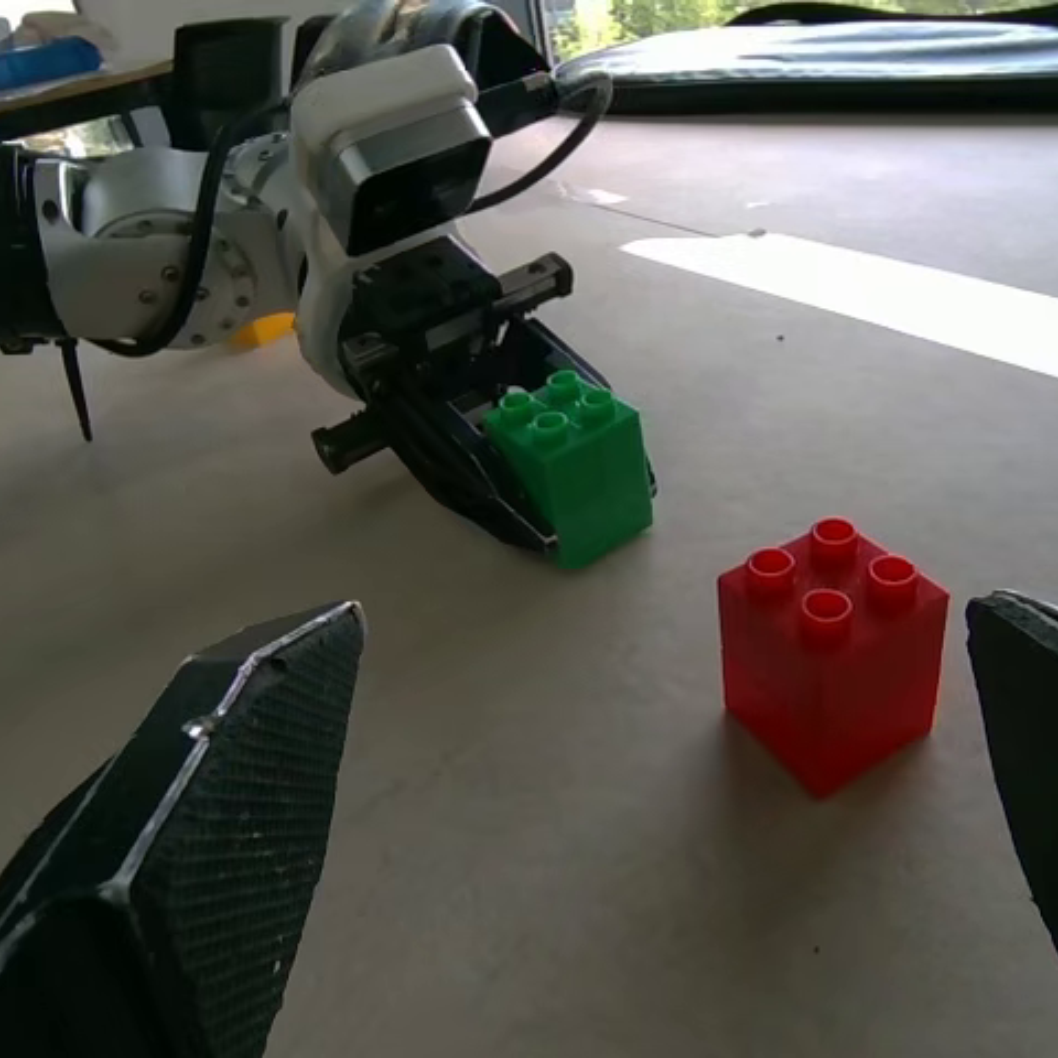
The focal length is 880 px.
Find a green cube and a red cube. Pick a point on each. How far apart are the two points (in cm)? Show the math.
Green cube: pixel (569, 439), depth: about 22.7 cm
Red cube: pixel (834, 627), depth: about 15.0 cm
Gap across the image: about 6.3 cm
Depth gap = 22.7 - 15.0 = 7.7 cm
Straight-line distance = sqrt(gap across the image^2 + depth gap^2) = sqrt(6.3^2 + 7.7^2) = 9.9 cm
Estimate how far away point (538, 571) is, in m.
0.242
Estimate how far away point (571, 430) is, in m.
0.230
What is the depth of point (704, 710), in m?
0.191
